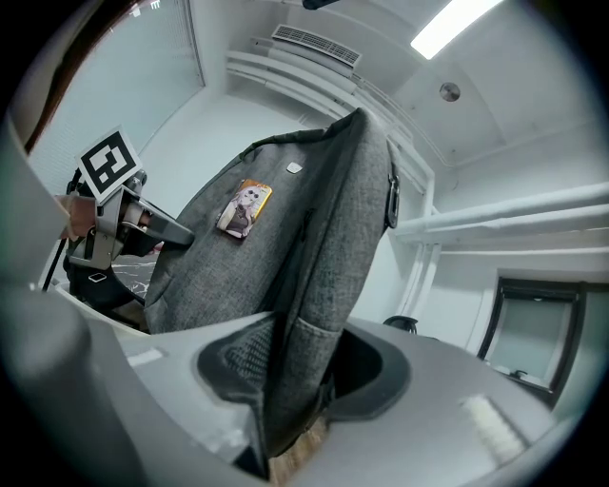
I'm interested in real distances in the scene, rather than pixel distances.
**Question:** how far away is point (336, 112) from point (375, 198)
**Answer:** 181.1 centimeters

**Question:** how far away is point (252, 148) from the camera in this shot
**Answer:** 22.3 centimeters

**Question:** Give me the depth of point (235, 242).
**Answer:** 13.8 centimeters

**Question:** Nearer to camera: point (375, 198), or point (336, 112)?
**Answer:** point (375, 198)

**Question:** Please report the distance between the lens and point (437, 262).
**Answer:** 118.9 centimeters

